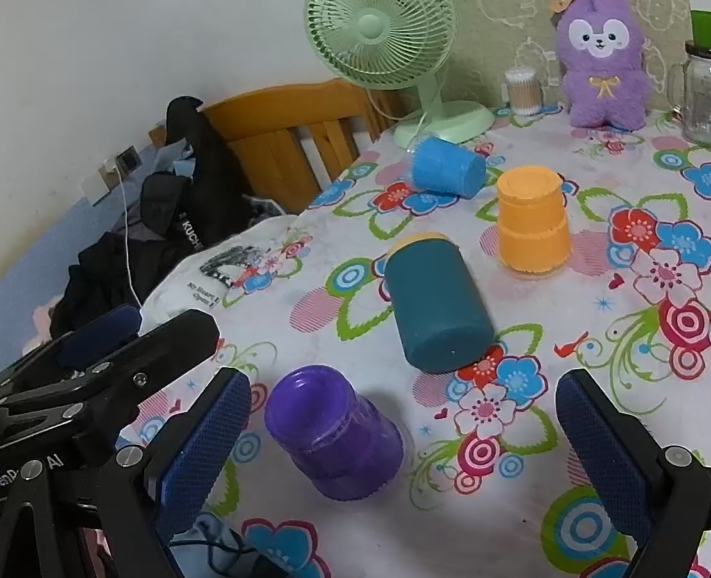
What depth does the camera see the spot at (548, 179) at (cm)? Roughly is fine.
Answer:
28 cm from the camera.
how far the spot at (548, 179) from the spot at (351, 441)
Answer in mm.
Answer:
Best guess: 243 mm.
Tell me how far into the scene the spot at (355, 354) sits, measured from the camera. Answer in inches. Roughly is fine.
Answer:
Around 13 in.
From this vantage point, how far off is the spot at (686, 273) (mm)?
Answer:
I'd say 246 mm.
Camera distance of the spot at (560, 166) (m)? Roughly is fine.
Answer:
Roughly 0.43 m from the viewpoint.
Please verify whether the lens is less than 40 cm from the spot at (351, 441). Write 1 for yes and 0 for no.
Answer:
1
